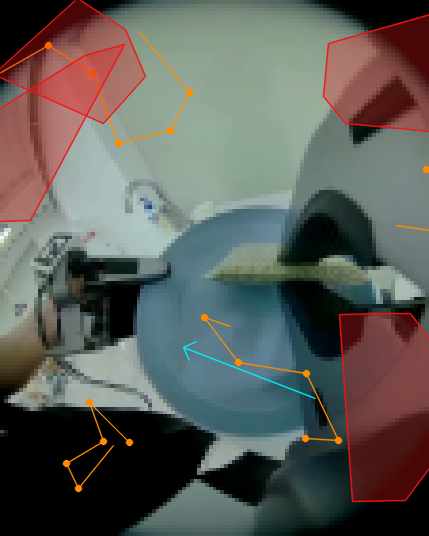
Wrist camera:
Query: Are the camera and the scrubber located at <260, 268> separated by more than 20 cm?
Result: no
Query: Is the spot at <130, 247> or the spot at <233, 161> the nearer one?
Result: the spot at <233, 161>
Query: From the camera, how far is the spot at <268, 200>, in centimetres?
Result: 34.1 cm
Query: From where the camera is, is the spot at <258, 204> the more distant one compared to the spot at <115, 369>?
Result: no
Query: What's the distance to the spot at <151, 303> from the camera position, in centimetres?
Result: 13.4 cm
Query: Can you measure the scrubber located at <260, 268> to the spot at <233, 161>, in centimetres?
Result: 50.7 cm
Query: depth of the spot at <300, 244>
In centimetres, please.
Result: 7.8 cm
